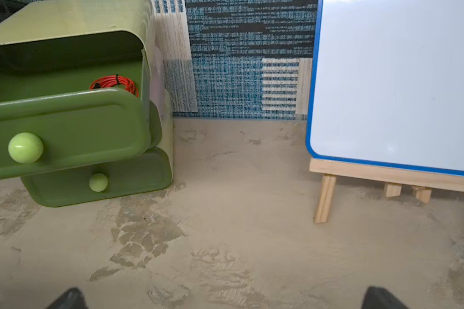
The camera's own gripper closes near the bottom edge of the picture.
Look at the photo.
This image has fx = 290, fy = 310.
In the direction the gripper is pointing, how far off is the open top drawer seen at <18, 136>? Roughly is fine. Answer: Looks like 16 cm.
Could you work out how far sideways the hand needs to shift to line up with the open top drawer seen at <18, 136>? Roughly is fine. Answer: About 18 cm left, I think.
